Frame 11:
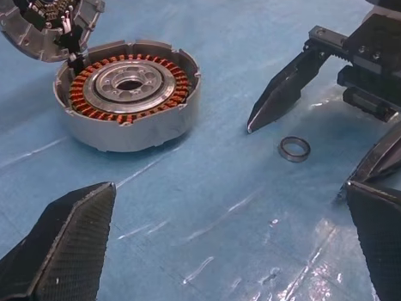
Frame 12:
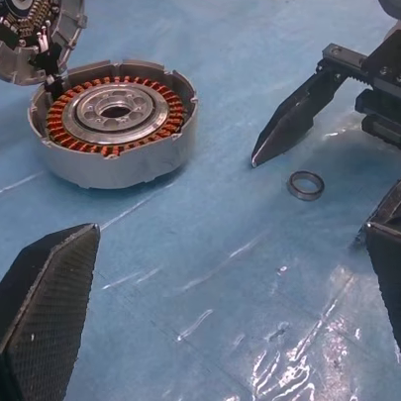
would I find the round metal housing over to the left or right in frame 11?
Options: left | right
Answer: left
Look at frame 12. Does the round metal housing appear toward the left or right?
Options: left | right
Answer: left
